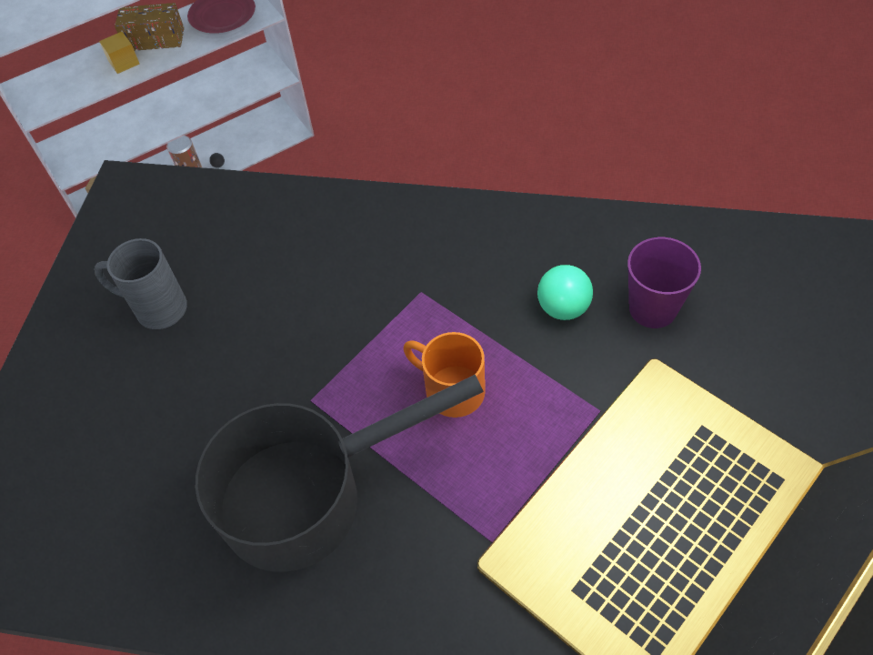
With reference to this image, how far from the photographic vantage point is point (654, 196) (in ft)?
7.34

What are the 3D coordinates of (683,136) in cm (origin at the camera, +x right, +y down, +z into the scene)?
(66.2, -51.1, 234.7)

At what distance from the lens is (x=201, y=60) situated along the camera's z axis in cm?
263.6

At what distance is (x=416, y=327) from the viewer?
3.844 ft

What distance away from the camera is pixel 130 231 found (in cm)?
129.9

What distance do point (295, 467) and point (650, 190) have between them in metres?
1.48

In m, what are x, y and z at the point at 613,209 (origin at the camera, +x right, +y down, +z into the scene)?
(0.256, -0.171, 1.268)

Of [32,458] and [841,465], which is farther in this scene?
[32,458]

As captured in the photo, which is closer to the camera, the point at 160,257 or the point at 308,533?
the point at 308,533

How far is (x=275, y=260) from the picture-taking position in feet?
4.11

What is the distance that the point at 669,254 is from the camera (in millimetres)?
1128

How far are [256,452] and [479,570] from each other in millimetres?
311

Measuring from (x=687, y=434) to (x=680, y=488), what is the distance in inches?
2.85

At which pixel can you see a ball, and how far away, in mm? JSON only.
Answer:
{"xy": [565, 292], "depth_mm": 1113}

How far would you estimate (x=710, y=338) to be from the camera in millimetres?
1139

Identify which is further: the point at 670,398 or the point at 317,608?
the point at 670,398

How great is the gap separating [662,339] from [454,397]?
32.6 centimetres

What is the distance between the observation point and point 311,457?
107.4cm
